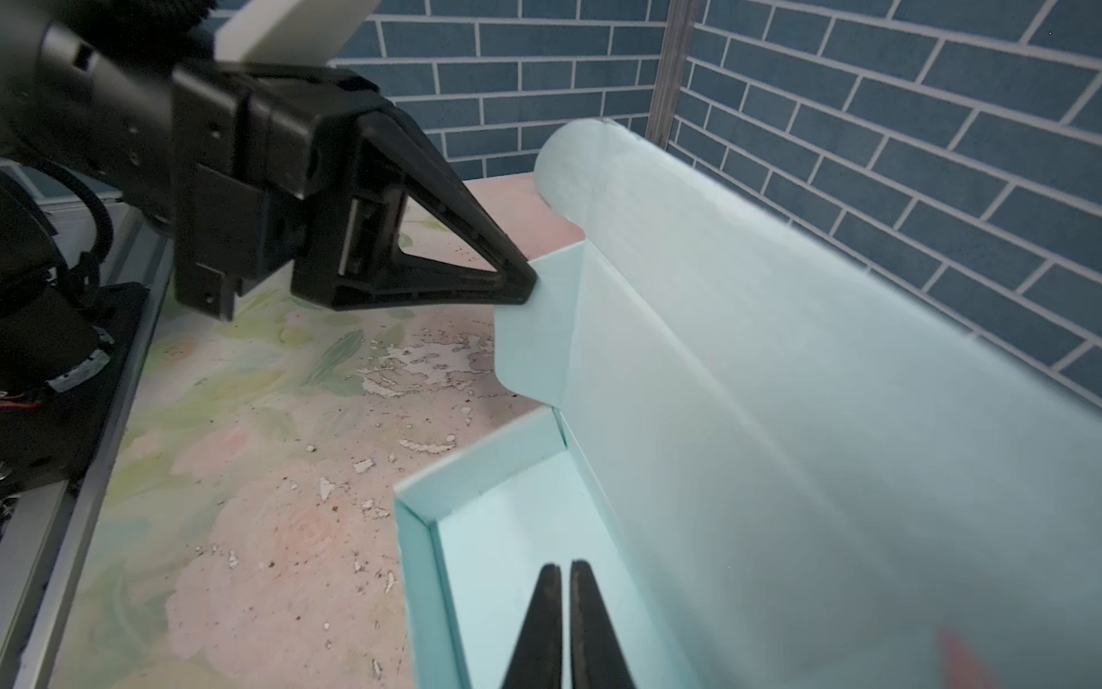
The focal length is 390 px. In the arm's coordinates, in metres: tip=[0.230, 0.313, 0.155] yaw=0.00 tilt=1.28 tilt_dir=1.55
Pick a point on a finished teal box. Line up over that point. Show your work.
Finished teal box: at (847, 438)
Going straight down, the gripper lands: below the picture
Offset right in the picture ≈ 0.057 m
Offset up in the picture ≈ 0.013 m
Picture right, in the arm's axes = (cos(yaw), sin(yaw)) = (cos(0.00), sin(0.00)) = (1.000, 0.000)
Picture up, in the arm's axes = (-sin(yaw), cos(yaw)) = (0.000, 1.000)
Move = offset right * picture right + offset up * picture up = 0.057 * (1.000, 0.000) + 0.013 * (0.000, 1.000) = (0.057, 0.013) m
Target = tip + move = (0.230, 0.313) + (0.057, 0.013) = (0.287, 0.326) m
Distance to move = sqrt(0.057^2 + 0.013^2) = 0.058 m
Lined up already (within 0.02 m)? 0.058 >= 0.02, so no
